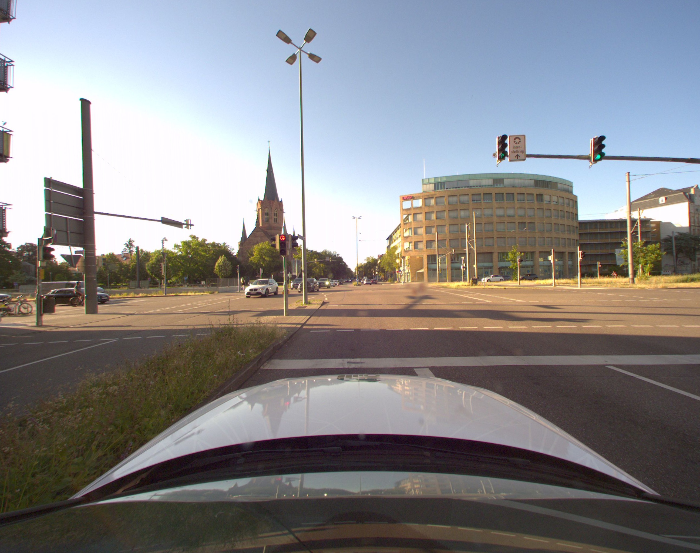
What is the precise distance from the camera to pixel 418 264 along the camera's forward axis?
76507 millimetres

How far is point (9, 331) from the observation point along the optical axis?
9.42 metres

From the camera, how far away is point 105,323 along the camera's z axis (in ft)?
36.4

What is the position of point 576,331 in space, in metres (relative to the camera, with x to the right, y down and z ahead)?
(5.64, 1.43, 6.67)

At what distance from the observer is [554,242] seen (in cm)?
6509

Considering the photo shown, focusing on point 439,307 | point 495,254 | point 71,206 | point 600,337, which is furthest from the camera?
point 495,254

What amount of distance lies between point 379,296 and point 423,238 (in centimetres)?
5018

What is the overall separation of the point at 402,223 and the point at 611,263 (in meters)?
64.4

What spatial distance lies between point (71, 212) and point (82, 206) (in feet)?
2.04

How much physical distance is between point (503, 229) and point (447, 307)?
199 feet

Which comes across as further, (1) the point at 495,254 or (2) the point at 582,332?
(1) the point at 495,254

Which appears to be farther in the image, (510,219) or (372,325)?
(510,219)

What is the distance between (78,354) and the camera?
591cm

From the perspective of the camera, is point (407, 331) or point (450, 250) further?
point (450, 250)

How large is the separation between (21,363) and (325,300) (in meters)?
12.1

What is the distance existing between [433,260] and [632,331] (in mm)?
59739

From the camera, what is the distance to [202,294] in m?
29.7

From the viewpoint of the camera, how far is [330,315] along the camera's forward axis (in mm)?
10172

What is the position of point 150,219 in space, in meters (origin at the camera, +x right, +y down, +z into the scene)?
(-14.36, -3.84, 18.35)

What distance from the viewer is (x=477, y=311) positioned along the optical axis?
34.5 feet

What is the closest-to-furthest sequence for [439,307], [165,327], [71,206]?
1. [165,327]
2. [439,307]
3. [71,206]

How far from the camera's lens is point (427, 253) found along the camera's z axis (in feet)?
212

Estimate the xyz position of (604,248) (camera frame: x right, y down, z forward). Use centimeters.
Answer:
(7334, -771, 7696)
